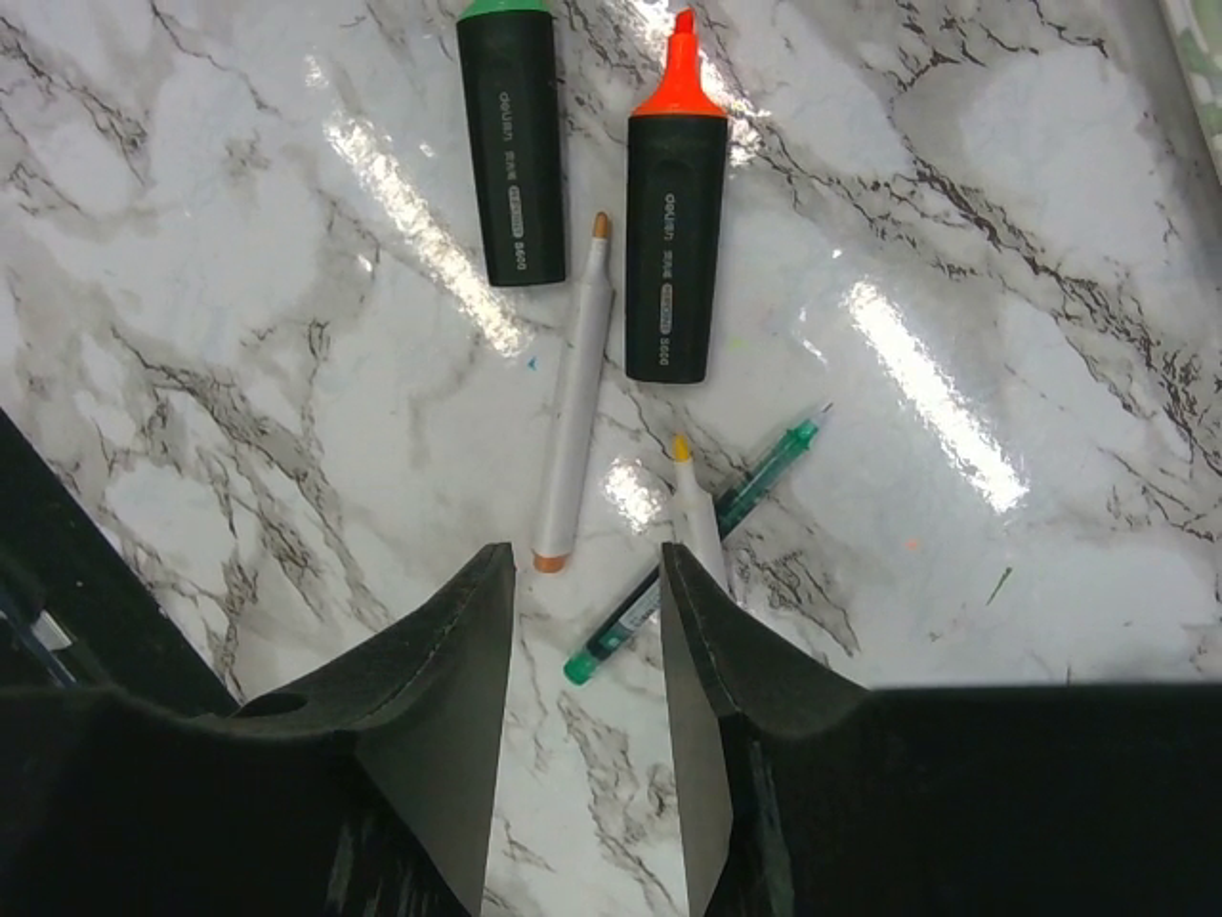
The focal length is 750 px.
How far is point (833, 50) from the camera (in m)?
0.203
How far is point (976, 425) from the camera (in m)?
0.218
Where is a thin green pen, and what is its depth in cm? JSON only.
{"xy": [736, 505], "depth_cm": 23.0}
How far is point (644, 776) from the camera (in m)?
0.263
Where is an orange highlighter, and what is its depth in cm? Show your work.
Position in the image: (676, 132)
Opposite edges: (629, 195), (720, 197)
Size in the image = sqrt((720 - 629)^2 + (197 - 195)^2) = 91 px
Physical size ≈ 2.5 cm
Depth = focal length * physical size / size in the image = 750 * 2.5 / 91 = 20.6 cm
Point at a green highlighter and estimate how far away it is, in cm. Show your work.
Position in the image: (506, 42)
Opposite edges: (471, 145), (560, 139)
Size in the image = sqrt((560 - 471)^2 + (145 - 139)^2) = 89 px
Physical size ≈ 2.6 cm
Depth = focal length * physical size / size in the image = 750 * 2.6 / 89 = 21.9 cm
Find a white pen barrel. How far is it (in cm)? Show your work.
Position in the image: (575, 402)
Opposite edges: (549, 569), (594, 278)
Size in the image = sqrt((594 - 549)^2 + (569 - 278)^2) = 294 px
Physical size ≈ 9.2 cm
Depth = focal length * physical size / size in the image = 750 * 9.2 / 294 = 23.5 cm
